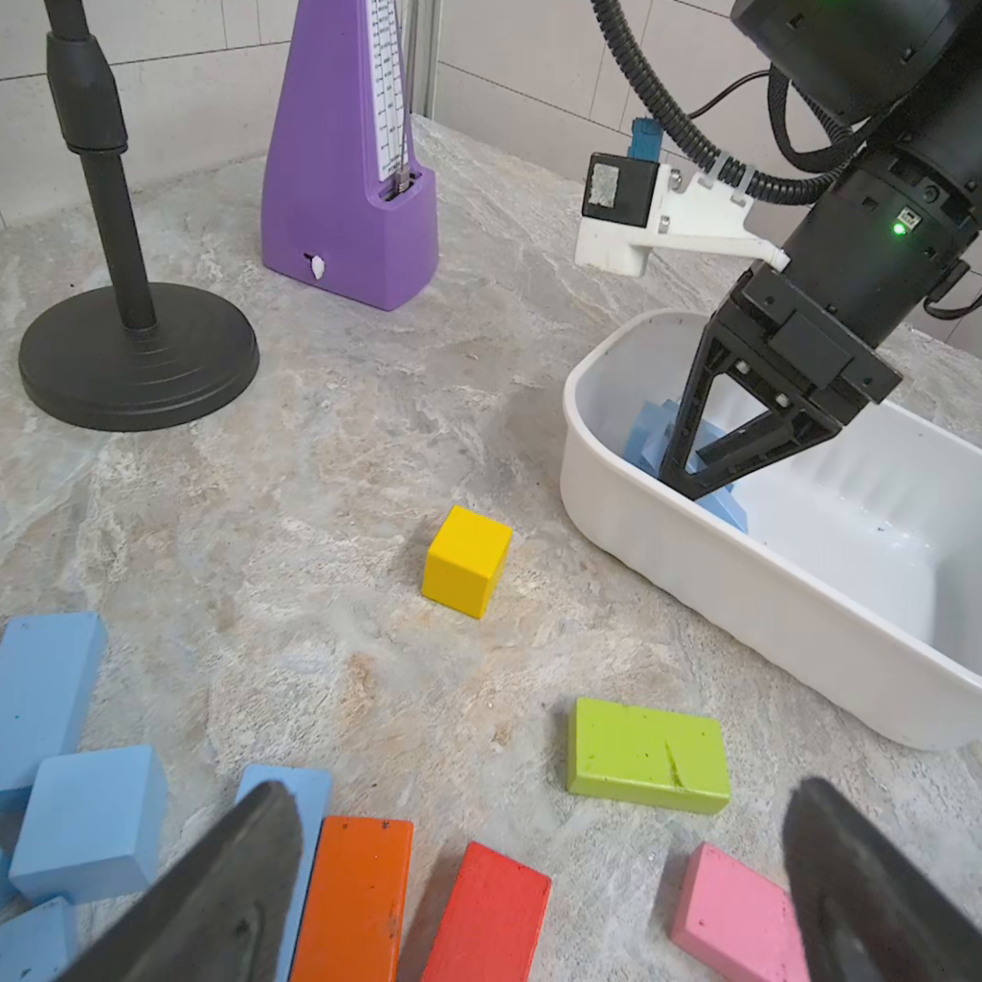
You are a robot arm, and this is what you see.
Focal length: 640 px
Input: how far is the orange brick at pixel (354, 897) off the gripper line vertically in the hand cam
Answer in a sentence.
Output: The gripper's vertical error to the orange brick at pixel (354, 897), expressed in its own frame, is 10.9 cm down.
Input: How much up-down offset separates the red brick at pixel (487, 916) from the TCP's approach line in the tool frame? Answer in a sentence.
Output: Viewed through the wrist-mounted camera, the red brick at pixel (487, 916) is displaced vertically from the gripper's boresight by 11.8 cm down.
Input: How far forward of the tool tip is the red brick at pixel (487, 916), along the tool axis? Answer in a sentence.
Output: For the fingertips to be even with the red brick at pixel (487, 916), the arm must advance 4.8 cm.
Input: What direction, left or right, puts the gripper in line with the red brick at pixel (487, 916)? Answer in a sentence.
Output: From the hand's current position, the red brick at pixel (487, 916) is to the left.
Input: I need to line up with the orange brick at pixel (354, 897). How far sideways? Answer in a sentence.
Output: Compared with the fingertips, the orange brick at pixel (354, 897) sits off to the side by 5.6 cm to the left.
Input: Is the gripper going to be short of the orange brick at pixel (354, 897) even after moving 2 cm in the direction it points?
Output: Yes.
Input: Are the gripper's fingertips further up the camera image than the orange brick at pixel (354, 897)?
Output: Yes.
